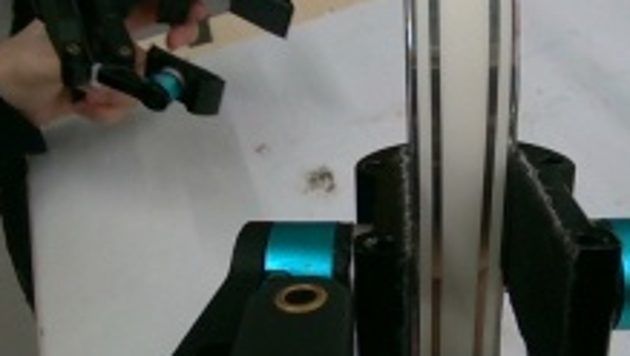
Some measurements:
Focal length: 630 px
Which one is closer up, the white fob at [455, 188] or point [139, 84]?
The white fob at [455, 188].

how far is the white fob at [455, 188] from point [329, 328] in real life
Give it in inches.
1.2 in.

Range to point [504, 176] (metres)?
0.083 m.

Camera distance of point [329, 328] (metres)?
0.062 m.

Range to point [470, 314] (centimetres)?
8.7 cm.

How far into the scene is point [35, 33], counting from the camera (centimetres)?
37.0 cm.

